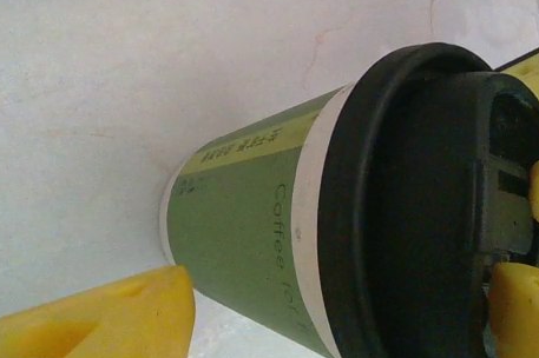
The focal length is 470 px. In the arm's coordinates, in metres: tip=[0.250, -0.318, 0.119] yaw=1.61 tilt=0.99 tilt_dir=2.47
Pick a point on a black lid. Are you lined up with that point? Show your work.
Black lid: at (439, 138)
Spot straight below the gripper: (338, 289)
Error right in the picture ≈ 0.008 m
Error up in the picture ≈ 0.029 m
Picture right, in the arm's axes = (cos(yaw), sin(yaw)) = (cos(1.61), sin(1.61)) = (-0.039, 0.999)
Picture up, in the arm's axes = (-sin(yaw), cos(yaw)) = (-0.999, -0.039)
Move = error right × picture right + error up × picture up = 0.008 × (-0.039, 0.999) + 0.029 × (-0.999, -0.039) = (-0.029, 0.007) m
Target = tip + move = (0.250, -0.318) + (-0.029, 0.007) = (0.221, -0.311) m
Length of the move = √((-0.029)² + 0.007²) = 0.030 m
Lined up (within 0.02 m)? 0.030 ≥ 0.02, so no
